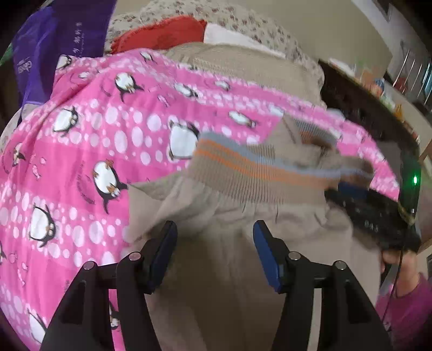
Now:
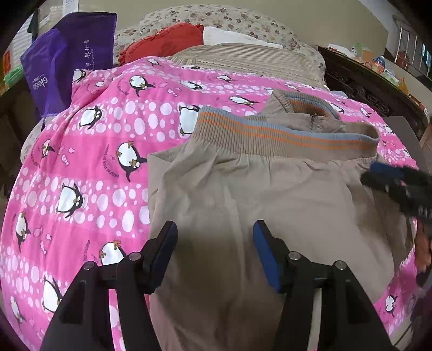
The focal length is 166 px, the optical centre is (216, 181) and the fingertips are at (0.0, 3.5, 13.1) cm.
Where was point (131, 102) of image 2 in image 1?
[113, 108]
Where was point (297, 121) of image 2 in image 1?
[304, 157]
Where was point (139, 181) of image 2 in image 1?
[119, 215]
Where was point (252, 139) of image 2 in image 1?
[260, 182]
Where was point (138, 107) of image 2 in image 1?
[121, 116]
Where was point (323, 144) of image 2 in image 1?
[328, 185]
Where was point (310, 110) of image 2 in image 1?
[317, 142]
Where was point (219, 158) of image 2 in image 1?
[219, 208]
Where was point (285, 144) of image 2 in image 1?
[294, 188]
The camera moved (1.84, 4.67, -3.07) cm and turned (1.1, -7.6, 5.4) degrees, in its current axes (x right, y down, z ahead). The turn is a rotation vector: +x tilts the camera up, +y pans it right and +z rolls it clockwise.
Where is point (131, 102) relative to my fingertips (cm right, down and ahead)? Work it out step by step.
Same point in image 1: (113, 108)
Lens distortion: too large to triangulate
Depth ≈ 21.7 cm
Right of the camera ≈ -13.3 cm
Down from the camera ≈ -12.4 cm
From the fingertips = (right, down, depth) - fingertips = (-13.3, -12.4, 21.7) - (0.0, 3.5, 13.1) = (-13.3, -15.9, 8.6) cm
Would closing now pinch that exact spot? no
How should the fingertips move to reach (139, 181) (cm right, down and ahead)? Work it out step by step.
Same point in image 1: (119, 215)
Lens distortion: too large to triangulate
Depth ≈ 19.3 cm
Right of the camera ≈ -9.5 cm
Down from the camera ≈ 0.0 cm
From the fingertips = (right, down, depth) - fingertips = (-9.5, 0.0, 19.3) - (0.0, 3.5, 13.1) = (-9.5, -3.5, 6.2) cm
Would closing now pinch that exact spot? no
